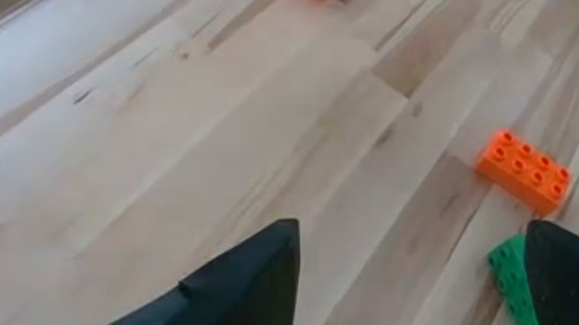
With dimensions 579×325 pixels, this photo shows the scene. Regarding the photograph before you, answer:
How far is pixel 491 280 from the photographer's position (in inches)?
13.05

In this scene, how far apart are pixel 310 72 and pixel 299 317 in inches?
6.98

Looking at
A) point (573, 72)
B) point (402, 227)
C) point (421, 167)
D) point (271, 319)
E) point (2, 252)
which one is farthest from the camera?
point (573, 72)

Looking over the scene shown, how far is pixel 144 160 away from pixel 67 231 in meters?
0.058

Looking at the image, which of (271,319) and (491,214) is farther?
(491,214)

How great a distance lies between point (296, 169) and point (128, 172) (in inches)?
4.04

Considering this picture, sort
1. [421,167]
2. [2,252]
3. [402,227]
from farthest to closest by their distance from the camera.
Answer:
[421,167], [402,227], [2,252]

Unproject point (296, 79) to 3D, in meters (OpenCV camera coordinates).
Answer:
(0.006, -0.061, 0.389)

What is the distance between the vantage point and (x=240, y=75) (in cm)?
38.4

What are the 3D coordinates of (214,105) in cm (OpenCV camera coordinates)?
(-4.9, -3.9, 37.0)

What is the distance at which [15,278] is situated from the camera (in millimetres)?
304

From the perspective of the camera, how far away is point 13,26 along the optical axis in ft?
1.248

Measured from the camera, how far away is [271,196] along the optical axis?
343mm

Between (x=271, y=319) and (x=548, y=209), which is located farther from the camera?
(x=548, y=209)

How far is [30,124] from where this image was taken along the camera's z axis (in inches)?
13.68

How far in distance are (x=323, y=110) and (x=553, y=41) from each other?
233 millimetres

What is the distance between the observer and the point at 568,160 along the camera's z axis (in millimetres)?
383

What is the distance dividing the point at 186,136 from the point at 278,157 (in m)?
0.060

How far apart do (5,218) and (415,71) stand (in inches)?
11.32

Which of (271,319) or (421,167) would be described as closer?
(271,319)

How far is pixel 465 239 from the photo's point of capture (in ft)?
1.125

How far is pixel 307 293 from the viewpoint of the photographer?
1.037ft

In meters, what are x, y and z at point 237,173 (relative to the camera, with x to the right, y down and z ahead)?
(-0.032, 0.007, 0.348)
